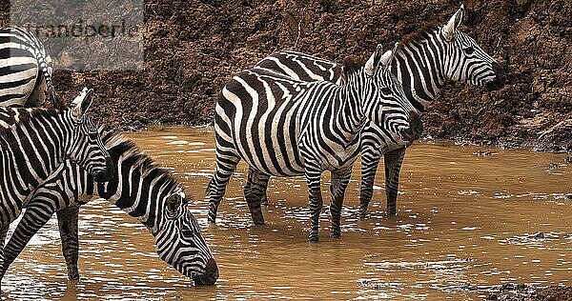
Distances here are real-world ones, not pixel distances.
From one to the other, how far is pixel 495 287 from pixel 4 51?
6.36m

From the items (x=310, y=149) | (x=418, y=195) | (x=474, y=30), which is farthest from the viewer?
(x=474, y=30)

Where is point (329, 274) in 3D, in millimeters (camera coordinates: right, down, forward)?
(389, 1115, 10648)

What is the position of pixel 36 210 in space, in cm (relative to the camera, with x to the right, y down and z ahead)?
(-205, 49, 975)

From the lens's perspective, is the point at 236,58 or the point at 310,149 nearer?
the point at 310,149

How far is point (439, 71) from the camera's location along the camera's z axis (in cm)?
1373

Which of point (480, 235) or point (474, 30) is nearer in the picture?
point (480, 235)

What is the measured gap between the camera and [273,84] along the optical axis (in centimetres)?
1306

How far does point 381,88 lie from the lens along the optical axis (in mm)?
11766

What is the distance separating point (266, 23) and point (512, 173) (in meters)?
8.11

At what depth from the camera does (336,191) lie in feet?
40.0

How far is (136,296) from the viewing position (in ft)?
31.9

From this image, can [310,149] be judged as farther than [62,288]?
Yes

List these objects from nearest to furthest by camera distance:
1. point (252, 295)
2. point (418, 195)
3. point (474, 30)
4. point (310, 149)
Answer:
point (252, 295), point (310, 149), point (418, 195), point (474, 30)

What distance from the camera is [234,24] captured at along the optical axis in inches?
909

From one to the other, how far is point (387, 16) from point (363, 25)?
17.6 inches

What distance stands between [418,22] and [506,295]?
1185 cm

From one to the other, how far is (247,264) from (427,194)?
4.15 meters

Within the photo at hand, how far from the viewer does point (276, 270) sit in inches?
426

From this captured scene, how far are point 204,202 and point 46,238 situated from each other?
259 centimetres

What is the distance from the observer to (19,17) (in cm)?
2477

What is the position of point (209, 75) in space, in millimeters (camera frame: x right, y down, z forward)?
(-1414, -1379, 21891)

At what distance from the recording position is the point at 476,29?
2073 cm
